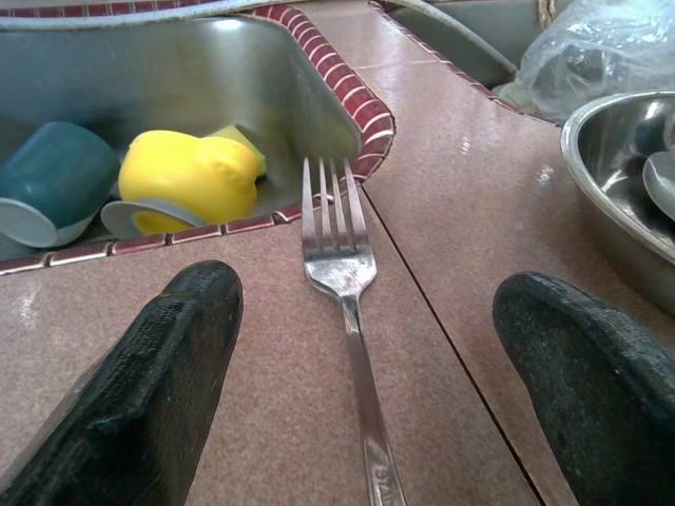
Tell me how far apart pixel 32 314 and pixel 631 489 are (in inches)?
5.87

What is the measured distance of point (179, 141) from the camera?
305 mm

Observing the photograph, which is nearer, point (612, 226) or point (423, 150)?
point (612, 226)

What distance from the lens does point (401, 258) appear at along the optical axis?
145mm

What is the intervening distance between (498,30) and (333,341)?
1.567ft

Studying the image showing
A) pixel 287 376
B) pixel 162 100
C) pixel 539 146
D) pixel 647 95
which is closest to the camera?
pixel 287 376

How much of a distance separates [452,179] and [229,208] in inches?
7.66

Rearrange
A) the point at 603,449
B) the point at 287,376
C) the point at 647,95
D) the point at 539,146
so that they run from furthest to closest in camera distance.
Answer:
the point at 539,146 → the point at 647,95 → the point at 287,376 → the point at 603,449

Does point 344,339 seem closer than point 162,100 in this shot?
Yes

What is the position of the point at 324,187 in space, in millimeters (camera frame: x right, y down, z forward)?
(-6, -24, 161)

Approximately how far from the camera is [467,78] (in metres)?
0.261

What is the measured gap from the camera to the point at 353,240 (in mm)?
148

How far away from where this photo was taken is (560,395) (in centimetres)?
7.7

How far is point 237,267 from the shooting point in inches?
5.54

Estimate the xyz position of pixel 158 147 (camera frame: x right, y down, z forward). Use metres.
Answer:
(-0.132, -0.076, 0.306)

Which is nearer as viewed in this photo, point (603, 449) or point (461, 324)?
point (603, 449)

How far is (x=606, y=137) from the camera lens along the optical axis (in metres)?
0.165

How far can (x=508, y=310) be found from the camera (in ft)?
0.316

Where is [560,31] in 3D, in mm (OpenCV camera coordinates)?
(224, -224, 429)

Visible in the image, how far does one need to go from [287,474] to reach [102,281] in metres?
0.086

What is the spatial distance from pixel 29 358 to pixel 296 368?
0.239ft

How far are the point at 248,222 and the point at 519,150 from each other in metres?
0.128

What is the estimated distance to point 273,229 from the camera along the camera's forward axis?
0.155m
